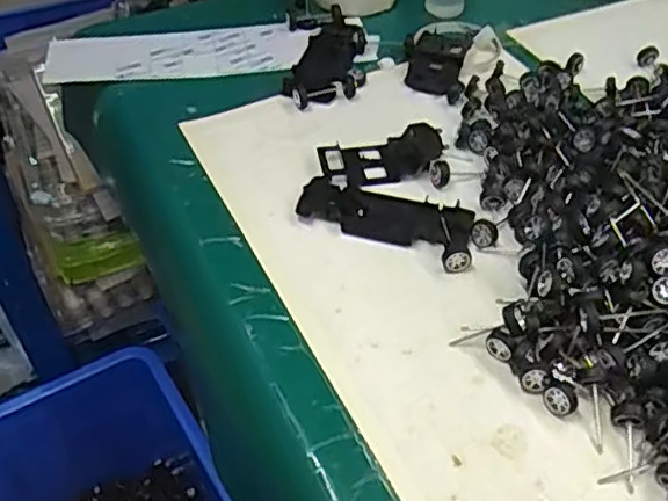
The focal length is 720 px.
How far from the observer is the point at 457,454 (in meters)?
0.394

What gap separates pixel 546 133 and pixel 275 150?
0.693ft

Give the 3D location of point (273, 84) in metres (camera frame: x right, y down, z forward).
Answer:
(-0.053, -0.146, 0.639)

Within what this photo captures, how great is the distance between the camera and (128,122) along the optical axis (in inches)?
24.53

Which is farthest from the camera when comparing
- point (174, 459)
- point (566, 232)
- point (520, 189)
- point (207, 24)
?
point (174, 459)

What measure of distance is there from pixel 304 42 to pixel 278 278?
0.991 ft

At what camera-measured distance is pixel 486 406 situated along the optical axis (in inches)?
16.38

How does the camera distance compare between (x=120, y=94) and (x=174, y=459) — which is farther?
(x=174, y=459)

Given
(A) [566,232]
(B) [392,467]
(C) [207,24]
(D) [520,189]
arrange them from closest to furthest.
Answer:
(B) [392,467] → (A) [566,232] → (D) [520,189] → (C) [207,24]

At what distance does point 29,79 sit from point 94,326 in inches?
13.49

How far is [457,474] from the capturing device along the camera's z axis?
1.270ft

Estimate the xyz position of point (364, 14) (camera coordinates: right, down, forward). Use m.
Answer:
(0.031, -0.234, 0.716)

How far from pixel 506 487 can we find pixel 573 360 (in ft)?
0.293

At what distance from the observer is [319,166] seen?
0.550 meters

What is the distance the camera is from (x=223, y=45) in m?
0.687

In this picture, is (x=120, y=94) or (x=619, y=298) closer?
(x=619, y=298)

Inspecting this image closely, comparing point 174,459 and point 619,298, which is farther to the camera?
point 174,459

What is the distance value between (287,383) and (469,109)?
0.973ft

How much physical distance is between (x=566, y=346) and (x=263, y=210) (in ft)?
0.746

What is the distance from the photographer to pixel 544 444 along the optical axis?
39.9cm

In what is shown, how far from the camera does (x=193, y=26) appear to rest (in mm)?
709

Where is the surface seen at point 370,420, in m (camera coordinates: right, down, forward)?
(0.021, 0.097, 0.412)

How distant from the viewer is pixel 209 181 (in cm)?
54.8
